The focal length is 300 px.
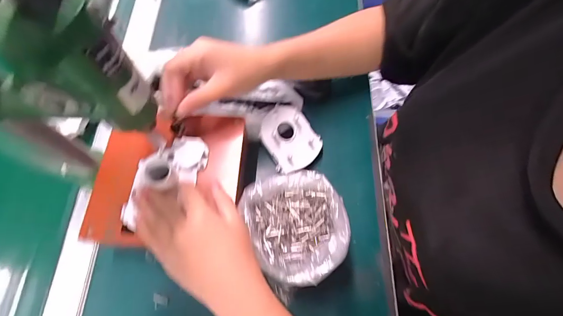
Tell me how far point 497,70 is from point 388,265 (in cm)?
23.5

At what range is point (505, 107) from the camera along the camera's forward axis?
22.2 centimetres

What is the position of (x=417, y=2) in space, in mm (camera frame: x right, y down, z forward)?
(148, -169, 325)

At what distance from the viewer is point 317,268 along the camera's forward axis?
0.28 meters

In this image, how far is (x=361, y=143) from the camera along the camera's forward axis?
0.45 meters

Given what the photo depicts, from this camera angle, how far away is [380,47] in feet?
1.33

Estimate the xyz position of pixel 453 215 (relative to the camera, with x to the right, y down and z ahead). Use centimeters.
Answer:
(13.5, 4.5, 23.4)

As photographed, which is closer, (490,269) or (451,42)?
(490,269)

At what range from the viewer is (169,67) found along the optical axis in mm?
286

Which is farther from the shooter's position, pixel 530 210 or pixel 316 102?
pixel 316 102

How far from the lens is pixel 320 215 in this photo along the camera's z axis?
0.30 metres

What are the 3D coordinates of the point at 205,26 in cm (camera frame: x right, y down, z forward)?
(-13.4, -23.2, 52.5)

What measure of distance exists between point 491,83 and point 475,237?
118 millimetres

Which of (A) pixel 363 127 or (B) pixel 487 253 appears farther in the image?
(A) pixel 363 127

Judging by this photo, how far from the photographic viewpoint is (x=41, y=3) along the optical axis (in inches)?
5.77

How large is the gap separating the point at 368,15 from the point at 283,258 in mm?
324

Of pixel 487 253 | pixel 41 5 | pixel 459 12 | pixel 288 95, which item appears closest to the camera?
pixel 41 5

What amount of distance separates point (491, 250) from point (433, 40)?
0.20 metres

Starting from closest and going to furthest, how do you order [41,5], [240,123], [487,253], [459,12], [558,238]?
[41,5] → [558,238] → [487,253] → [459,12] → [240,123]

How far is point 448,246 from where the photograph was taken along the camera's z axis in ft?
0.75

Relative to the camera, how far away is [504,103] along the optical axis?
0.22 meters

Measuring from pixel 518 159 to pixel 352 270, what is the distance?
21.0 cm

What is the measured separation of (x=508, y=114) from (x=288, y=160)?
23.0 cm
